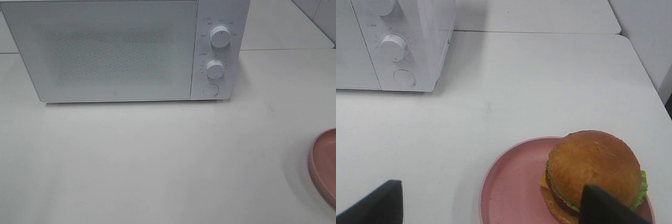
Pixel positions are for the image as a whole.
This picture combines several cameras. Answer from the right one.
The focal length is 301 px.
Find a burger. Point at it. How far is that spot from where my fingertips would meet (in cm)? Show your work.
Where the fingertips would meet: pixel (495, 203), depth ≈ 12.0 cm
Burger: pixel (594, 177), depth ≈ 30.8 cm
Ahead = object depth − fingertip depth = 30.8 − 12.0 = 18.8 cm
Right of the fingertips ≈ 10.1 cm
Down from the fingertips ≈ 2.2 cm
Straight-line distance = √(ahead² + right² + down²) = √(18.8² + 10.1² + 2.2²) = 21.5 cm
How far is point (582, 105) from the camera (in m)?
0.513
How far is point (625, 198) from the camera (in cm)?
30.5
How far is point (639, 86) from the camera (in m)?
0.547
